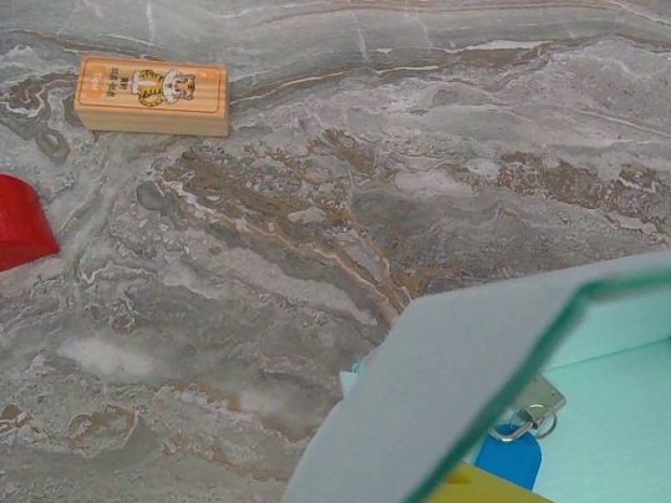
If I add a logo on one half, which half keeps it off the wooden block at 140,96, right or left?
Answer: Right
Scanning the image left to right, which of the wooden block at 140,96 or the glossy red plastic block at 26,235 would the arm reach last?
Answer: The wooden block
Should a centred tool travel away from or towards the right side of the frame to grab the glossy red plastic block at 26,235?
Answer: Away from
